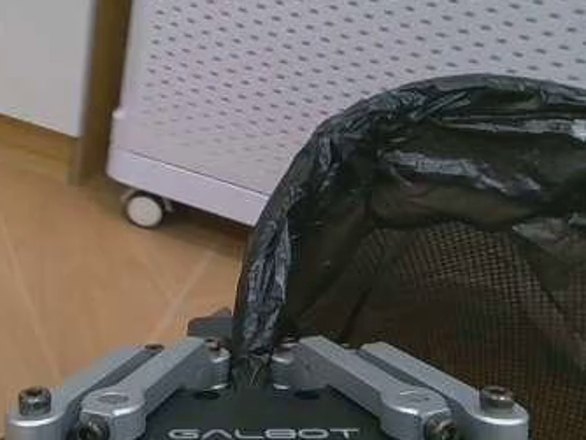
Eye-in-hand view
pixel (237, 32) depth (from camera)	68cm
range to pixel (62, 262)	72cm
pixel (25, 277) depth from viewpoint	69cm
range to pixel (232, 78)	70cm
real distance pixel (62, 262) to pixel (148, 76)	22cm
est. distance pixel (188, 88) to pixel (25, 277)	26cm
